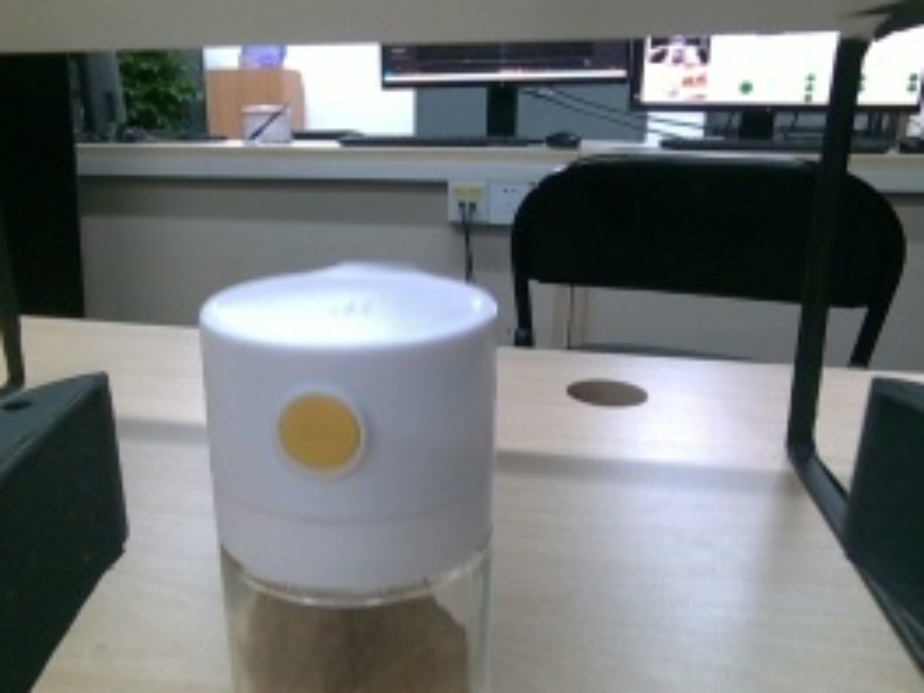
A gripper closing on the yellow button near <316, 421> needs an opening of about 14 millimeters.
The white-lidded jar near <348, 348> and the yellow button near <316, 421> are 14 millimeters apart.
